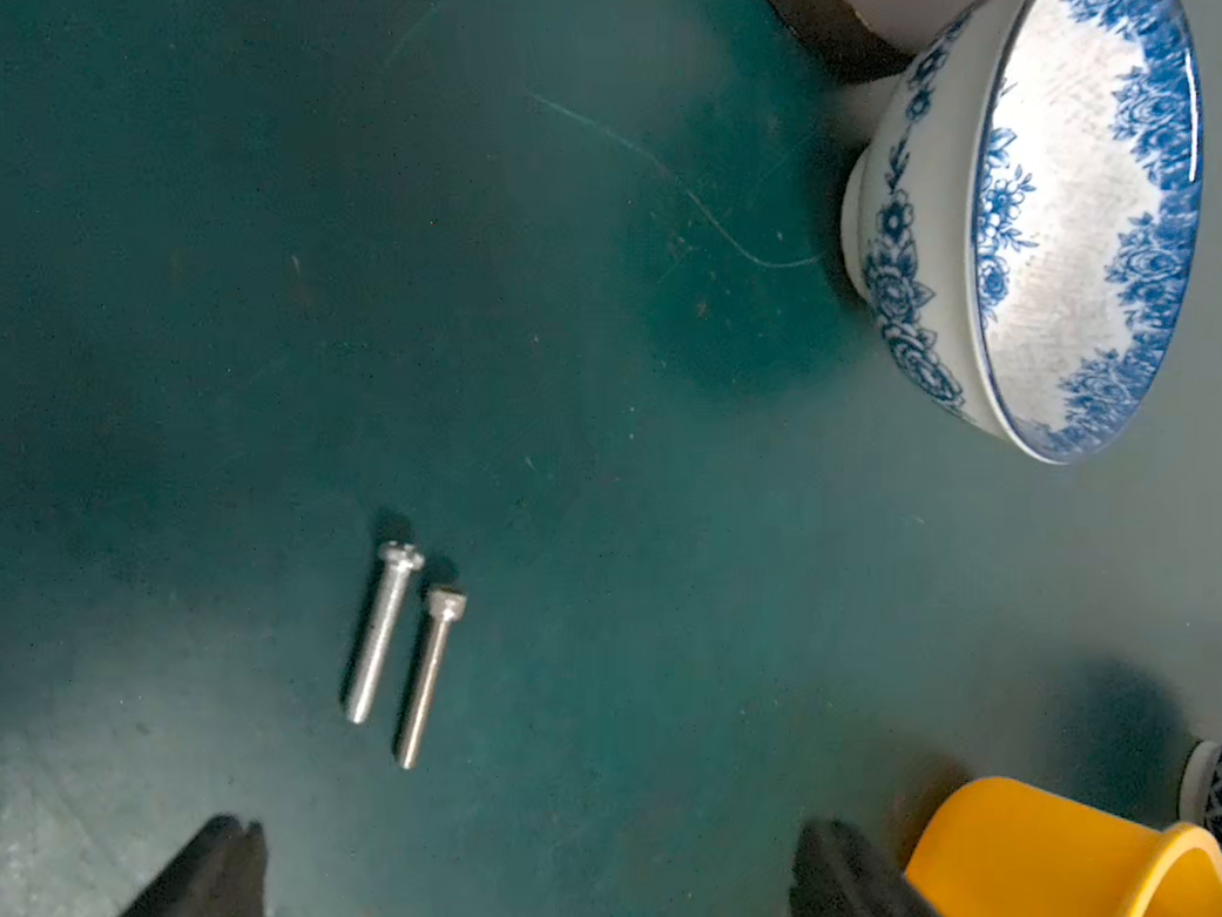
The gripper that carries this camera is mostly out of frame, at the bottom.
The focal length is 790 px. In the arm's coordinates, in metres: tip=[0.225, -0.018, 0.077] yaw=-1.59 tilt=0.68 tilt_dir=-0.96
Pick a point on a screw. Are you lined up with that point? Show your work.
Screw: at (445, 602)
Spot straight below the gripper: (342, 680)
Error right in the image ≈ 0.021 m
Error up in the image ≈ 0.012 m
Image right, in the arm's axes = (cos(yaw), sin(yaw)) = (cos(-1.59), sin(-1.59)) = (-0.019, -1.000)
Image up, in the arm's axes = (-sin(yaw), cos(yaw)) = (1.000, -0.019)
Move = error right × image right + error up × image up = 0.021 × (-0.019, -1.000) + 0.012 × (1.000, -0.019) = (0.012, -0.021) m
New position = tip + move = (0.225, -0.018) + (0.012, -0.021) = (0.237, -0.039) m
Distance to move = √(0.012² + (-0.021)²) = 0.024 m
Lined up (within 0.02 m)? 0.024 ≥ 0.02, so no
